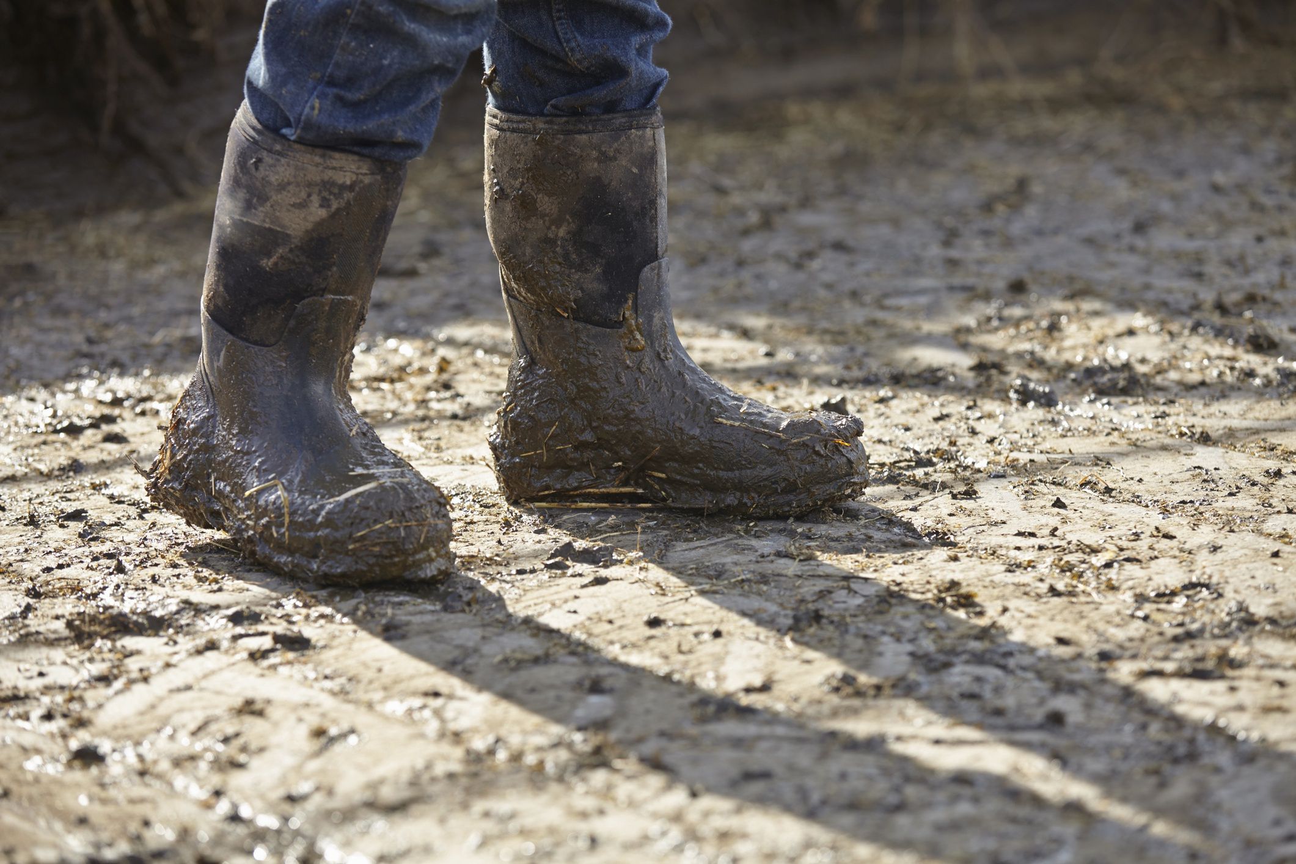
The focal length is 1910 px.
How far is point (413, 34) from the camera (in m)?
1.379
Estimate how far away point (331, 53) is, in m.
1.378
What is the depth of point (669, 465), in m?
1.643
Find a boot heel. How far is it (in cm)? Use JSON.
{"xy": [188, 459], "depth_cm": 154.4}
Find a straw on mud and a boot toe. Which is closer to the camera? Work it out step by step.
Straw on mud: pixel (591, 505), depth ≈ 167.4 cm
Boot toe: pixel (379, 533), depth ≈ 143.2 cm
Depths: 143.2 < 167.4
Closer: boot toe
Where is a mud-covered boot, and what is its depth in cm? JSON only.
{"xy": [296, 377], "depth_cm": 149.9}
